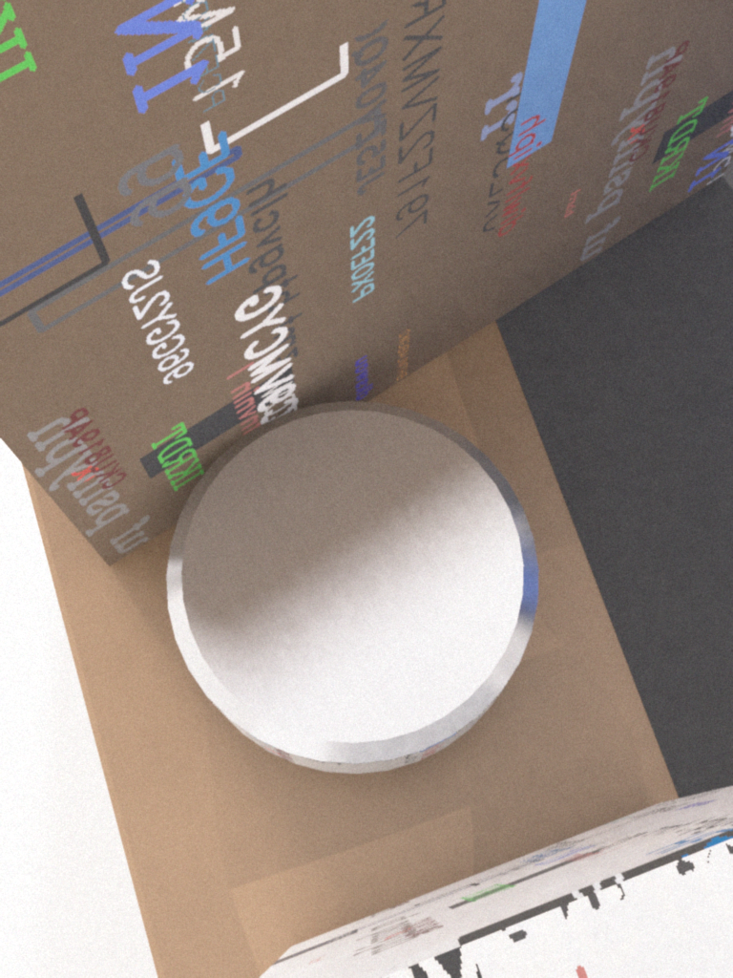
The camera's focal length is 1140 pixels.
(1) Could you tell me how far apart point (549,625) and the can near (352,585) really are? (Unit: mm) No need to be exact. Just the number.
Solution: 60
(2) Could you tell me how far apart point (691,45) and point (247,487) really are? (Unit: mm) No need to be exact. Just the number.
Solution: 137
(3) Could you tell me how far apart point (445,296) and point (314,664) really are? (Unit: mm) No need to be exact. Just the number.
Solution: 95
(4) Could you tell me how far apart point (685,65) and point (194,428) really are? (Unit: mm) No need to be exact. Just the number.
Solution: 134
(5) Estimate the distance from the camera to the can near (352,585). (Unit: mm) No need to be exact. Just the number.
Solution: 255
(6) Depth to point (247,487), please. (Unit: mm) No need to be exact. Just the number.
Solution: 263
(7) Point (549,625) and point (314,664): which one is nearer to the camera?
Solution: point (314,664)
